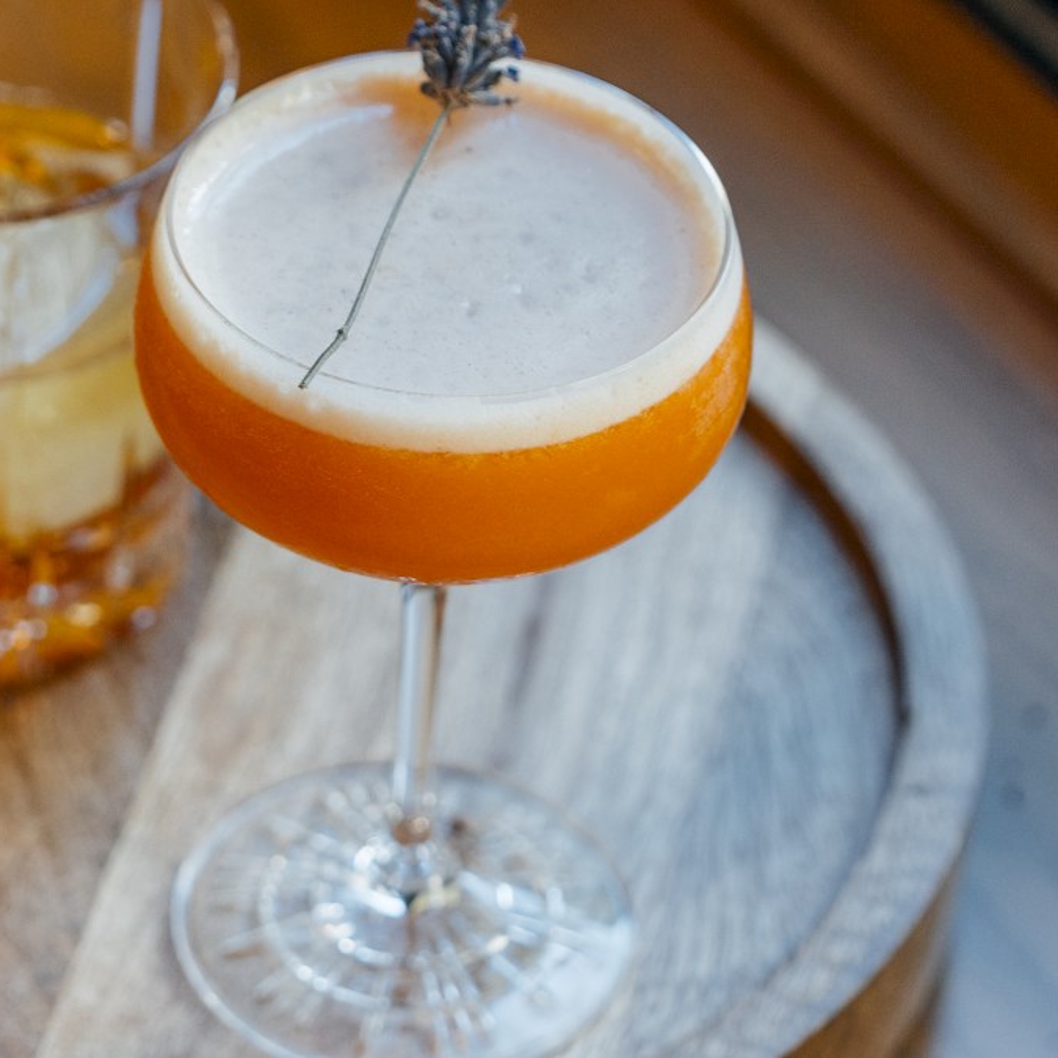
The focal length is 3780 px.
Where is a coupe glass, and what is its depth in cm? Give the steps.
Pixel: (340, 489)
Edge pixels: (400, 1047), (416, 61)
Apparent span = sqrt((416 - 400)^2 + (1047 - 61)^2) = 986 px
Actual span: about 15.7 cm
Distance from the camera = focal length * actual span / apparent span = 3780 * 15.7 / 986 = 60.2 cm
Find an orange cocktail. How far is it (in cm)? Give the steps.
Pixel: (481, 427)
Edge pixels: (148, 386), (746, 336)
Apparent span = sqrt((746 - 148)^2 + (386 - 336)^2) = 600 px
Actual span: about 9.1 cm
Distance from the camera = focal length * actual span / apparent span = 3780 * 9.1 / 600 = 57.3 cm
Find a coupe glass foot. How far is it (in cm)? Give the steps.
Pixel: (400, 923)
Edge pixels: (171, 908), (629, 934)
Apparent span = sqrt((629 - 171)^2 + (934 - 908)^2) = 459 px
Actual span: about 7.9 cm
Distance from the camera = focal length * actual span / apparent span = 3780 * 7.9 / 459 = 65.1 cm
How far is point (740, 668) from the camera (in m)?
0.69
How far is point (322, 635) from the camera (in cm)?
69.9
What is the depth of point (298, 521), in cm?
58.1
